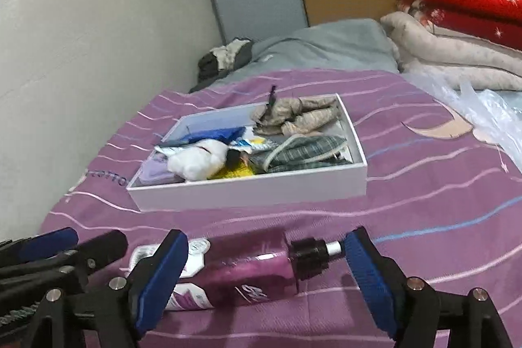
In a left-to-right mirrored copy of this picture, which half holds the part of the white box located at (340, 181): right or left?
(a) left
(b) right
a

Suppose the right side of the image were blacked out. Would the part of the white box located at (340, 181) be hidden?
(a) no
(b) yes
b

